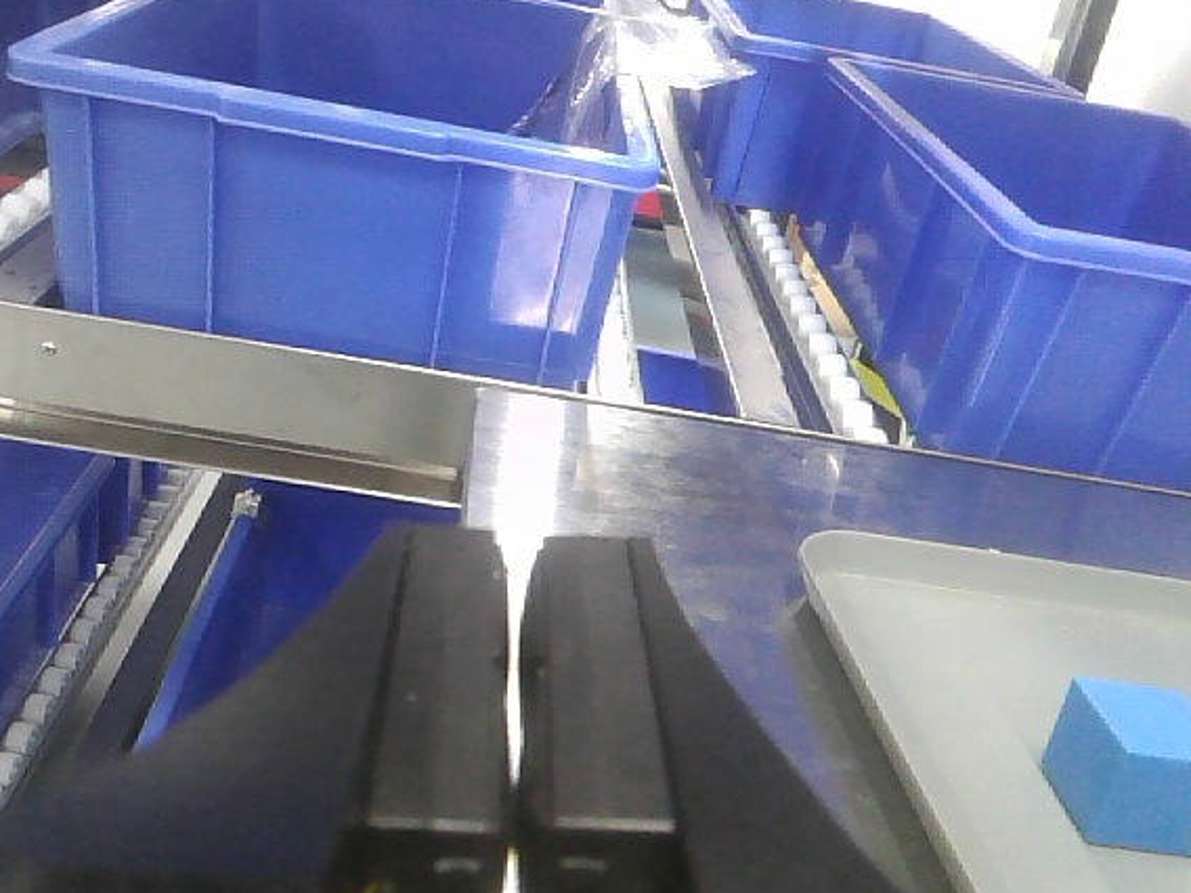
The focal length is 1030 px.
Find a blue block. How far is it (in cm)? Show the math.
Position in the image: (1122, 757)
Endpoints: (1116, 682), (1116, 847)
Apparent size = 847 - 682 = 165 px
Actual size ≈ 5.0 cm
Depth = focal length · actual size / apparent size = 1030 · 5.0 / 165 = 31.2 cm
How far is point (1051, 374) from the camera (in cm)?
60.3
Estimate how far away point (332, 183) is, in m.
0.568
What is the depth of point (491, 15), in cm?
101.8
